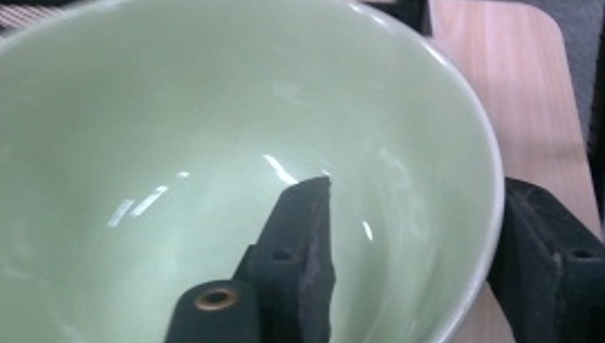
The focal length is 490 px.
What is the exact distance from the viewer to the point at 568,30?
1194mm

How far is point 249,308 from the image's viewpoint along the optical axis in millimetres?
66

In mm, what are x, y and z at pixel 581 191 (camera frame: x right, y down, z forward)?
(130, 9, 211)

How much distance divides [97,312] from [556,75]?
244 millimetres

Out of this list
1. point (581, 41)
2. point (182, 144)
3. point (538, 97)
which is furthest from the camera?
point (581, 41)

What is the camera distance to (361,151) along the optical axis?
16.7 centimetres

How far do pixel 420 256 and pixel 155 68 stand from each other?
0.106 metres

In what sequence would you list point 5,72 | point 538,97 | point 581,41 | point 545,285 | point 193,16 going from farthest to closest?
1. point 581,41
2. point 538,97
3. point 193,16
4. point 5,72
5. point 545,285

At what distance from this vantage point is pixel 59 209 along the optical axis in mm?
166

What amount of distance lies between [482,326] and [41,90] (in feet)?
0.552

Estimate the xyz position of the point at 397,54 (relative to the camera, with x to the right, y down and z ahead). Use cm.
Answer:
(2.8, -3.4, 14.0)

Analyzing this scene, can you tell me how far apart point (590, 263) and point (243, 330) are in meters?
0.050

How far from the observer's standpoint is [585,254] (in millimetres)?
68

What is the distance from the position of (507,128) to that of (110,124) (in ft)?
0.581

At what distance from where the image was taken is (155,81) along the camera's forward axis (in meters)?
0.171

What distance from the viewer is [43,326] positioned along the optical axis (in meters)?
0.146

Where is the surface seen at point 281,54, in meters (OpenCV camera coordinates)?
(-0.007, -0.039, 0.168)

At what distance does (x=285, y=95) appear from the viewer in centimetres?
17.4

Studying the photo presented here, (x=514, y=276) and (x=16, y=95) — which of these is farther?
(x=16, y=95)

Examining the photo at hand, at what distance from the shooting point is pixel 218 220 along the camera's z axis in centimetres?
18.7

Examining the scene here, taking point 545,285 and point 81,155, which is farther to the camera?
point 81,155

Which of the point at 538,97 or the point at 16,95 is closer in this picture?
the point at 16,95

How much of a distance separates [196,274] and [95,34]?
86 mm
